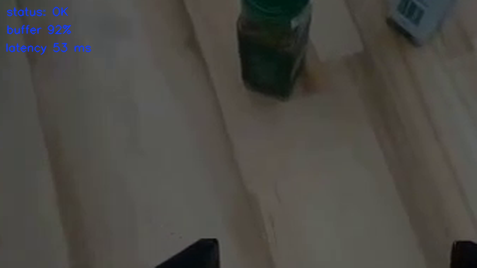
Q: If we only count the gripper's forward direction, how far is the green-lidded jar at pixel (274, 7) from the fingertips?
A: 20.7cm
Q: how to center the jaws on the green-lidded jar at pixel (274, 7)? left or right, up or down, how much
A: 2.7cm to the left / 5.6cm up
